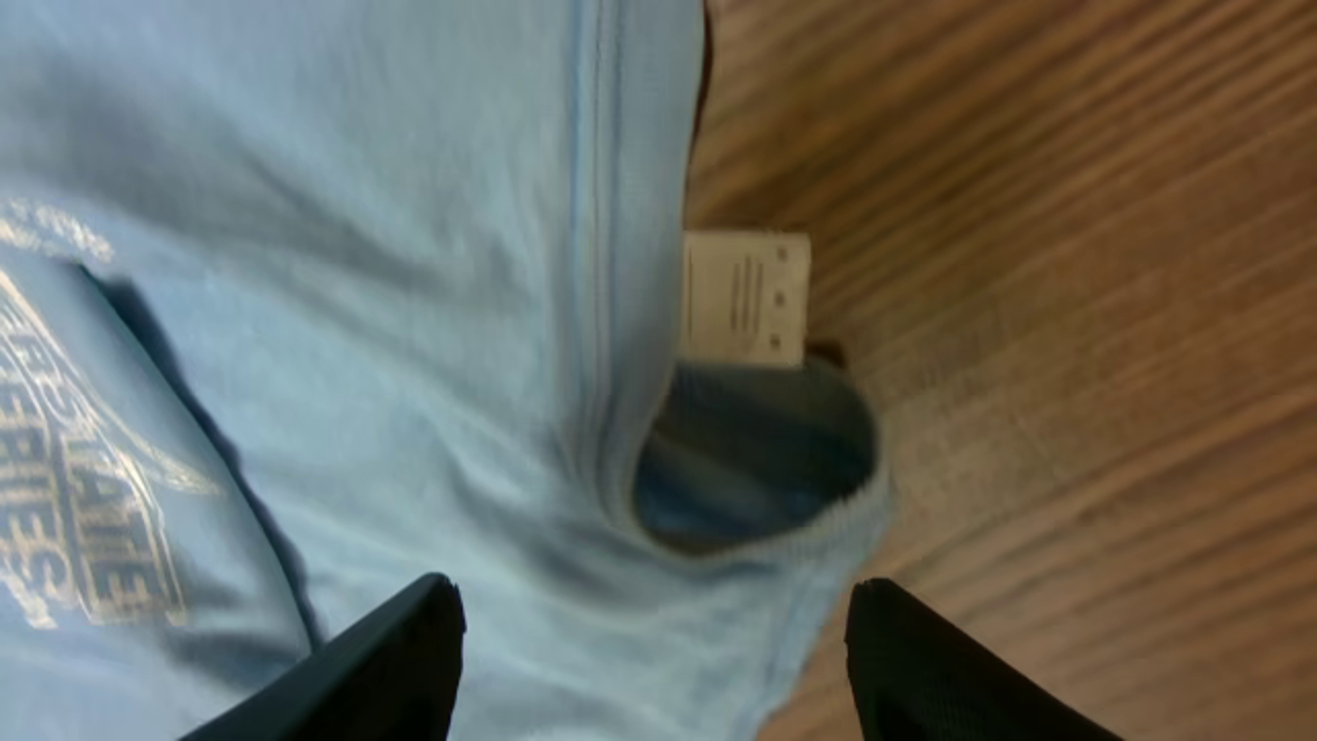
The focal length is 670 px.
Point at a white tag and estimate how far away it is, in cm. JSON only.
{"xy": [745, 295], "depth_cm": 13.7}
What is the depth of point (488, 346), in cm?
14.7
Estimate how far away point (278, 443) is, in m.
0.162
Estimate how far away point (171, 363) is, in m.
0.157
